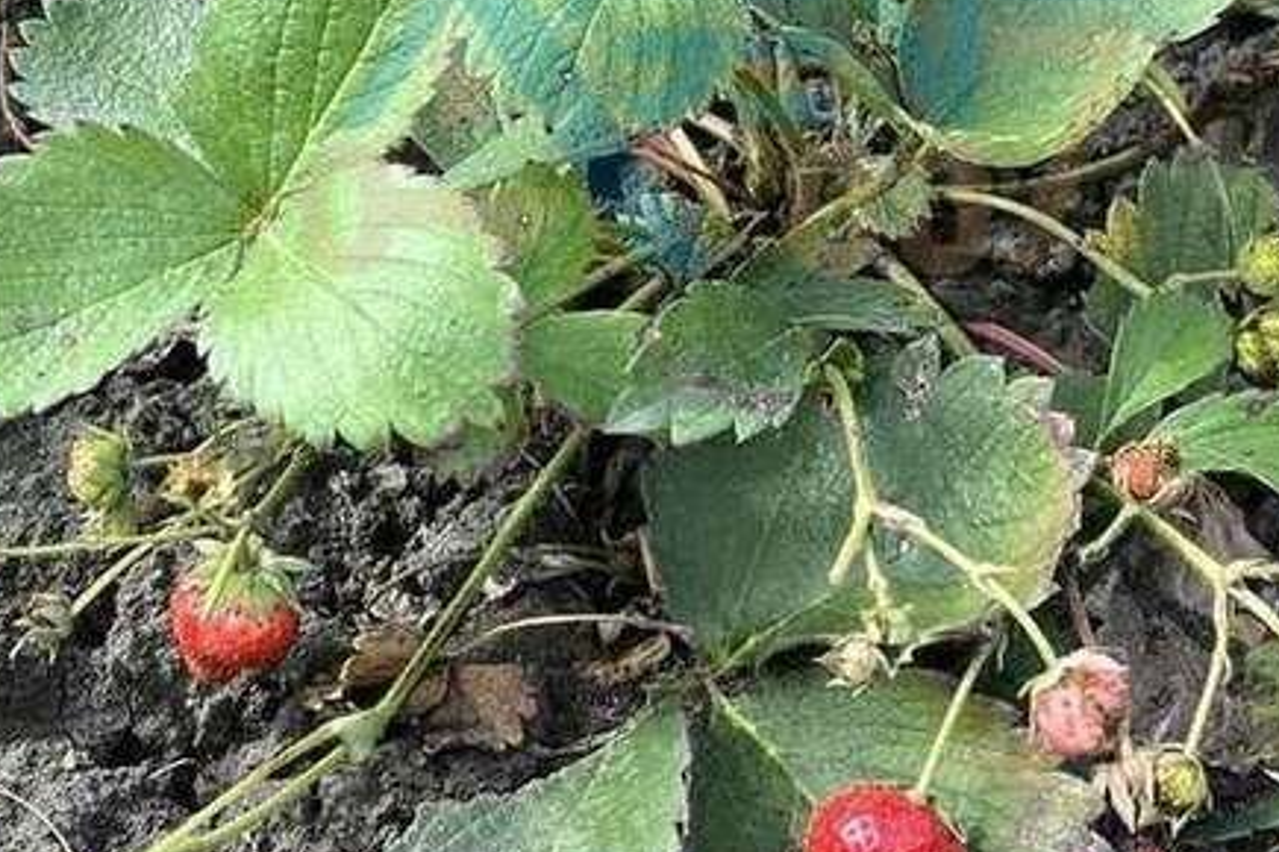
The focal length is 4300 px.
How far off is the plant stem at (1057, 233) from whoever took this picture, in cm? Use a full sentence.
Relative to the camera, the plant stem at (1057, 233) sits at a depth of 60.6 cm.
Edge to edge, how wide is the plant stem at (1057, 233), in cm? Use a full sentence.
The width of the plant stem at (1057, 233) is 0.3 cm.
